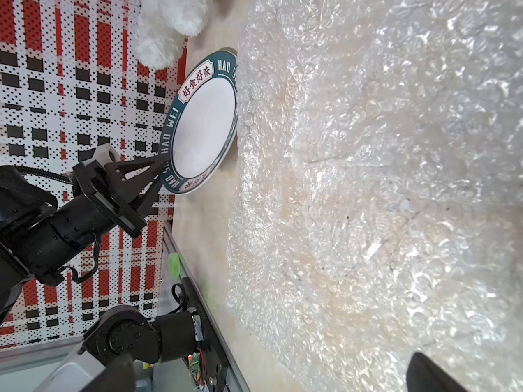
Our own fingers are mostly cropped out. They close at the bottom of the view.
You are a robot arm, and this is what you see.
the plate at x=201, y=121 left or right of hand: Left.
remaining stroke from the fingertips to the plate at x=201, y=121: 0.36 metres.
